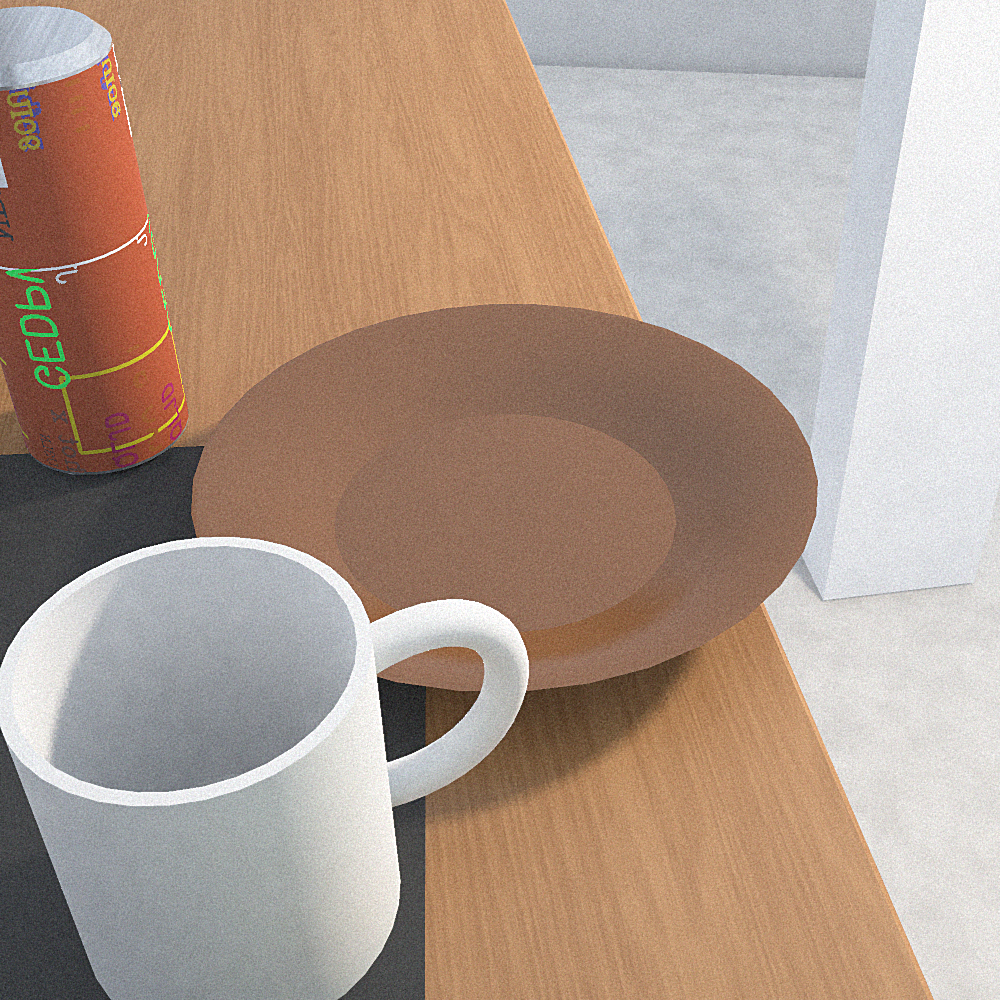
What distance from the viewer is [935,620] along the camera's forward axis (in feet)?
5.437

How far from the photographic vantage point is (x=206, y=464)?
15.76 inches

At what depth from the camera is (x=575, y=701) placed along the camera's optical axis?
356mm

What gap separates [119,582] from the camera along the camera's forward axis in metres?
0.286

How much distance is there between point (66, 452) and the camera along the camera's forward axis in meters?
0.424

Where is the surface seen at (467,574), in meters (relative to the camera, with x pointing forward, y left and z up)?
(0.388, 0.009, -0.021)

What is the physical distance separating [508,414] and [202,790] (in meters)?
0.232

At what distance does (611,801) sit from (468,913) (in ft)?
0.151

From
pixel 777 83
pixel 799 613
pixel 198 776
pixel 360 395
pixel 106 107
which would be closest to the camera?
pixel 198 776

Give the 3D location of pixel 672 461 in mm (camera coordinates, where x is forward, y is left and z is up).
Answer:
(423, -54, 12)

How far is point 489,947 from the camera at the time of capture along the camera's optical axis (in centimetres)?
30.0

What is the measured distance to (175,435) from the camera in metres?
0.440

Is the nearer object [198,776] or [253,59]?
[198,776]

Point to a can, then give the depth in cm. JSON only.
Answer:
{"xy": [78, 256], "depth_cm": 38.4}

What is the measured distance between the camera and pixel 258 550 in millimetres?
287

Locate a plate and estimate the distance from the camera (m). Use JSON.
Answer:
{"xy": [523, 482], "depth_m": 0.420}

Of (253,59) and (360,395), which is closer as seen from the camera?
(360,395)

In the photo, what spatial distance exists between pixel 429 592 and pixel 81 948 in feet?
0.432
